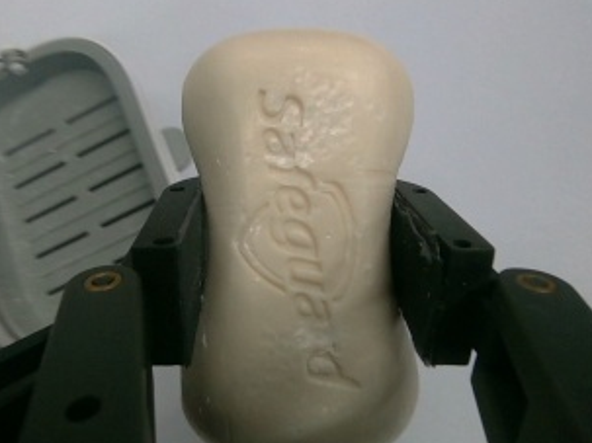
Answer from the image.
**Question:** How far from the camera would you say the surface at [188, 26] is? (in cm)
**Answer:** Approximately 22.8 cm.

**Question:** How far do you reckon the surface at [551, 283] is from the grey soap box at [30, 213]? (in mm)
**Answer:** They're about 183 mm apart.

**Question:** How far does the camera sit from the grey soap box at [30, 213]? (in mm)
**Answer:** I'd say 170 mm.

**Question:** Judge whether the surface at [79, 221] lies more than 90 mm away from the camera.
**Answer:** Yes.

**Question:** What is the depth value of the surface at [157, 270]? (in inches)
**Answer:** The depth is 2.8 in.

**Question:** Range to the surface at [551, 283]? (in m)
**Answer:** The depth is 0.073 m.

